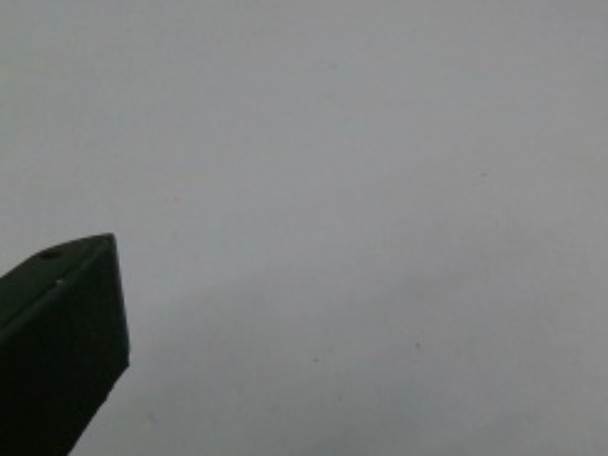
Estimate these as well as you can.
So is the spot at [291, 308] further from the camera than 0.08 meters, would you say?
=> yes
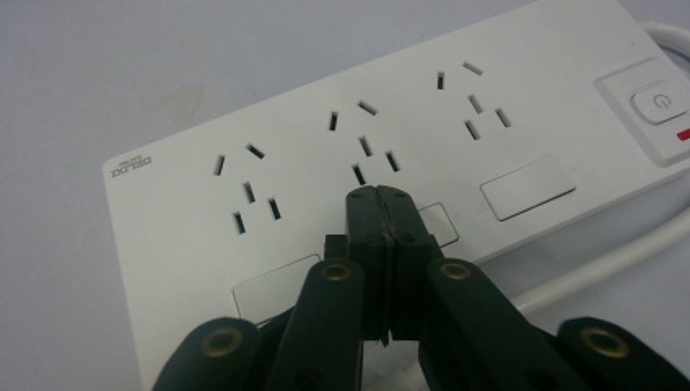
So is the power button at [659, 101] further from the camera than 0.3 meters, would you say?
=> no
